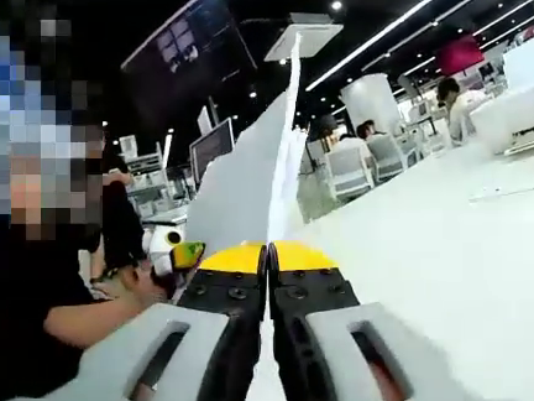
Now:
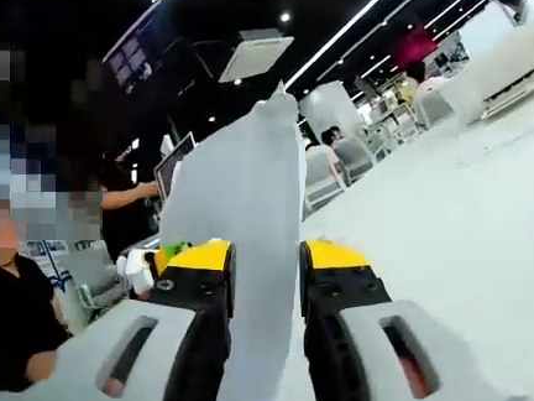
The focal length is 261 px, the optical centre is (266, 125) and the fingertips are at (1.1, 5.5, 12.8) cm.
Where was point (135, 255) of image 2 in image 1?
[159, 233]
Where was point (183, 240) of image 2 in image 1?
[198, 242]
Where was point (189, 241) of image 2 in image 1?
[203, 242]
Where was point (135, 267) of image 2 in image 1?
[158, 247]
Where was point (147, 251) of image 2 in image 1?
[172, 230]
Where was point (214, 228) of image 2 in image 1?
[229, 226]
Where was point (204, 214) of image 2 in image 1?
[224, 213]
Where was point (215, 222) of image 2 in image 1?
[231, 220]
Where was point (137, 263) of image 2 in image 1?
[161, 242]
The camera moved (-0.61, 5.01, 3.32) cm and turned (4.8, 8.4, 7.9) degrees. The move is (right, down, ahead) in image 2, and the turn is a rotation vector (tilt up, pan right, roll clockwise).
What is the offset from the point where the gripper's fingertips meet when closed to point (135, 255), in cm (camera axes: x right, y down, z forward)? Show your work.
In image 1: (159, 233)
Lens distortion: too large to triangulate
Estimated depth ≈ 28.2 cm
Right of the camera ≈ -17.4 cm
Down from the camera ≈ 17.2 cm
Offset = (right, down, depth) - fingertips = (-17.4, 17.2, 28.2) - (1.1, 5.5, 12.8) = (-18.5, 11.7, 15.4) cm
Between the fingers? no
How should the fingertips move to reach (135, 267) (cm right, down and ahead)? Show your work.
In image 1: (158, 247)
Lens distortion: too large to triangulate
Estimated depth ≈ 25.7 cm
Right of the camera ≈ -16.2 cm
Down from the camera ≈ 17.6 cm
Offset = (right, down, depth) - fingertips = (-16.2, 17.6, 25.7) - (1.1, 5.5, 12.8) = (-17.3, 12.1, 12.9) cm
Between the fingers? no
